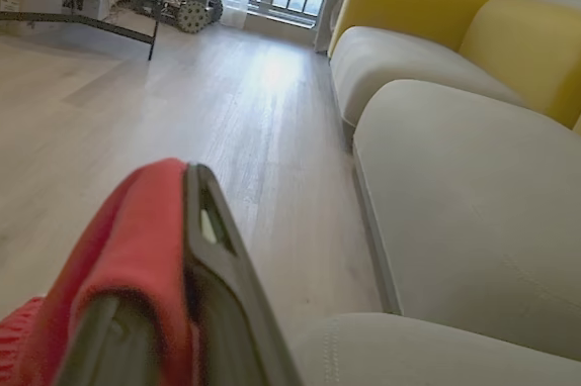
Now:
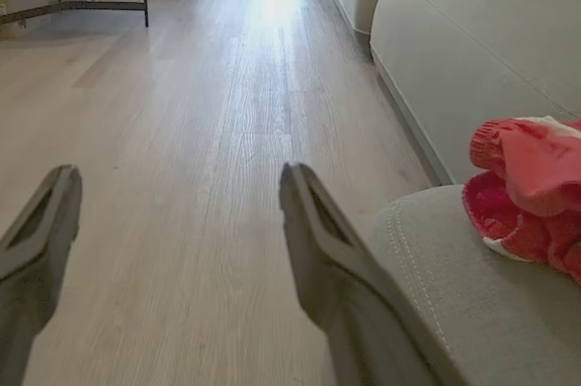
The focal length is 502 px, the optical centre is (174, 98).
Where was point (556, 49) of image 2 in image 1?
[520, 200]
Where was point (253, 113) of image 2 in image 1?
[226, 175]
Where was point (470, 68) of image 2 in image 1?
[438, 195]
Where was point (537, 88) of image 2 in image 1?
[494, 235]
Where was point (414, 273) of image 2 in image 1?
out of view
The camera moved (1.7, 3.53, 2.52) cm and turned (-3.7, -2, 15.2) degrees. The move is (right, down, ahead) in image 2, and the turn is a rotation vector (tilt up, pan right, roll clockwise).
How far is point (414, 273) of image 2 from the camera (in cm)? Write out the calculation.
Same point in image 1: out of view, so can't triangulate
Estimated depth ~ 37.5 cm
